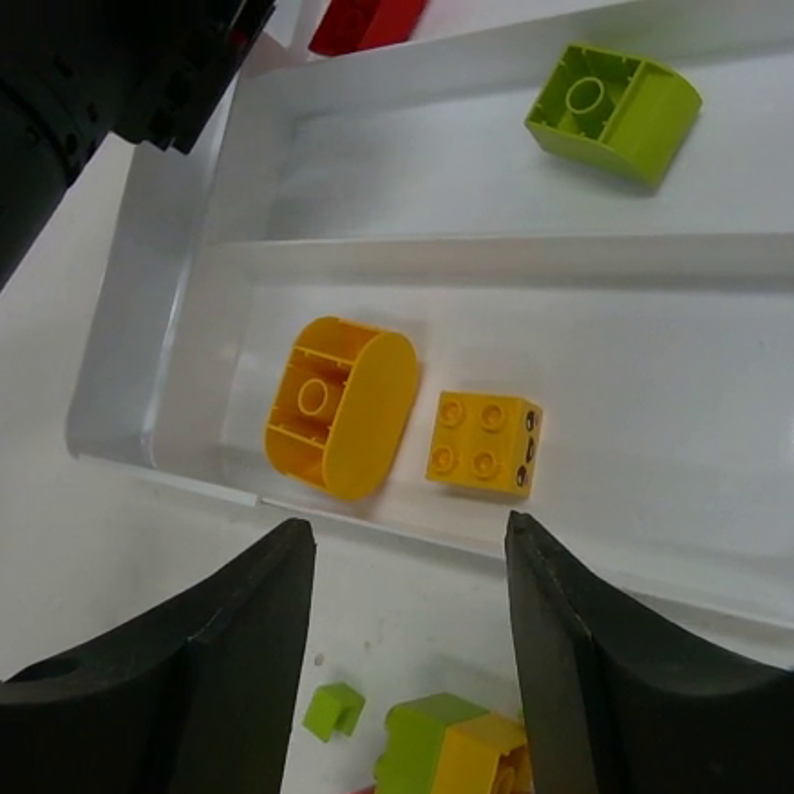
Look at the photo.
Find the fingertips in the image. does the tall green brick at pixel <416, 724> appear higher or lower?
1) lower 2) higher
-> 1)
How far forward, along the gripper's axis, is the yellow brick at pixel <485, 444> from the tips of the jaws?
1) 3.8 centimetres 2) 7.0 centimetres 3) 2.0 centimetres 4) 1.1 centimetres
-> 2)
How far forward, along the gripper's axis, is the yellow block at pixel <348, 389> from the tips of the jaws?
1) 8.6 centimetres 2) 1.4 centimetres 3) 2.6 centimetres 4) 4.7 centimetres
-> 1)
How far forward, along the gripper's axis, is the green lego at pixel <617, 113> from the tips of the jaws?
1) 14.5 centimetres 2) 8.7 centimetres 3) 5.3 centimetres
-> 1)
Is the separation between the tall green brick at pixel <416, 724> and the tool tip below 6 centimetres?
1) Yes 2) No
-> 2)
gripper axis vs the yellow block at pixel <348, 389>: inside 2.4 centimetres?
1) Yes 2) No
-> 2)
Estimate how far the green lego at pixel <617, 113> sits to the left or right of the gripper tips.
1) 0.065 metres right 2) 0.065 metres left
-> 1)
